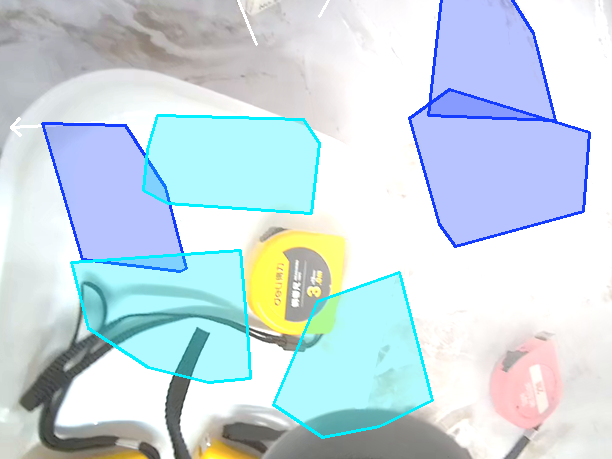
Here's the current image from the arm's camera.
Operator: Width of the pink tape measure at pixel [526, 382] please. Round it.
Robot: I'd estimate 0.06 m.
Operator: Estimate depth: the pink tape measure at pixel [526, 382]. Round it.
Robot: Close to 0.33 m.
